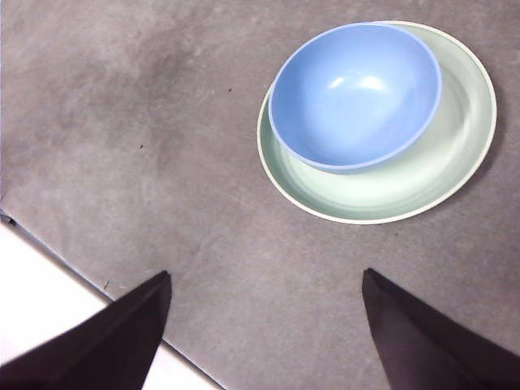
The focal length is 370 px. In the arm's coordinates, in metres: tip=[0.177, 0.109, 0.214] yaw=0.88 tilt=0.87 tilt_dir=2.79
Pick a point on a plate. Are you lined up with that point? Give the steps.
Plate: at (455, 155)
Spot straight below the gripper: (356, 329)
Gap right in the image ≈ 0.093 m
Gap up in the image ≈ 0.131 m
Image right, in the arm's axes = (cos(yaw), sin(yaw)) = (cos(0.88), sin(0.88)) = (0.637, 0.771)
Image up, in the arm's axes = (-sin(yaw), cos(yaw)) = (-0.771, 0.637)
Move = gap right × image right + gap up × image up = 0.093 × (0.637, 0.771) + 0.131 × (-0.771, 0.637) = (-0.042, 0.155) m
Target = tip + move = (0.177, 0.109) + (-0.042, 0.155) = (0.135, 0.264) m
Length of the move = √((-0.042)² + 0.155²) = 0.161 m
Lined up (within 0.02 m)? 0.161 ≥ 0.02, so no
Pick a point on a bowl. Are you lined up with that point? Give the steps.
Bowl: at (357, 93)
Spot straight below the gripper: (356, 329)
Gap right in the image ≈ 0.022 m
Gap up in the image ≈ 0.217 m
Image right, in the arm's axes = (cos(yaw), sin(yaw)) = (cos(0.88), sin(0.88)) = (0.637, 0.771)
Image up, in the arm's axes = (-sin(yaw), cos(yaw)) = (-0.771, 0.637)
Move = gap right × image right + gap up × image up = 0.022 × (0.637, 0.771) + 0.217 × (-0.771, 0.637) = (-0.153, 0.155) m
Target = tip + move = (0.177, 0.109) + (-0.153, 0.155) = (0.024, 0.264) m
Length of the move = √((-0.153)² + 0.155²) = 0.218 m
Lined up (within 0.02 m)? 0.218 ≥ 0.02, so no
